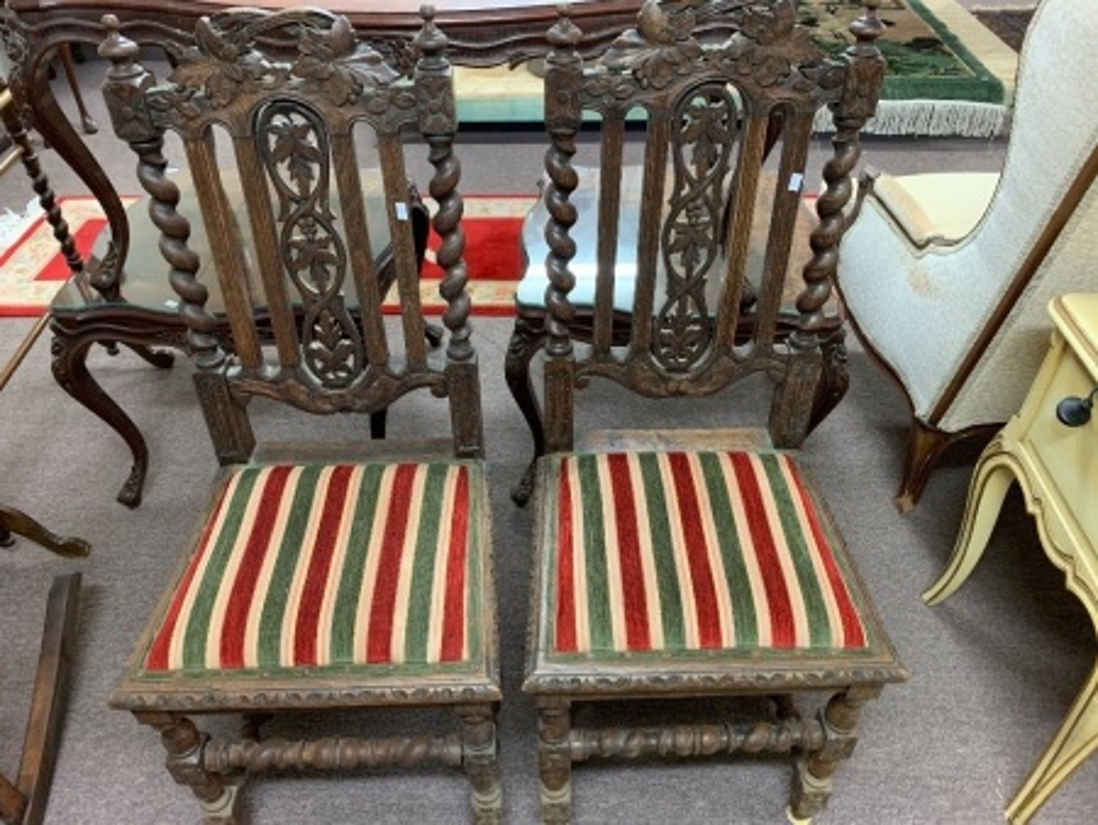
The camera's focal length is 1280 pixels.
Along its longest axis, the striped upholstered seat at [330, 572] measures 1.4 ft.
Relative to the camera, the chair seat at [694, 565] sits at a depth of 5.3 ft.
